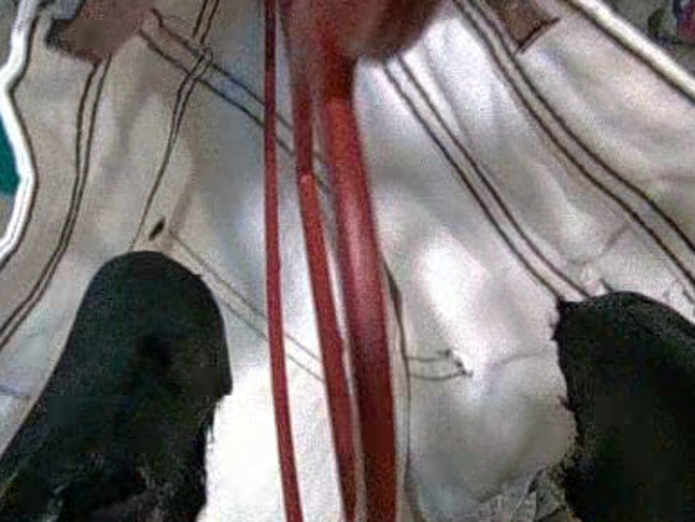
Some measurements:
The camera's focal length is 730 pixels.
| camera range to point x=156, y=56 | 15.8 cm |
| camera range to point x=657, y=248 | 15.3 cm |
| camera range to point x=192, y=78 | 16.8 cm |
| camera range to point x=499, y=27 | 14.4 cm |
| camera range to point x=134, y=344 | 7.5 cm |
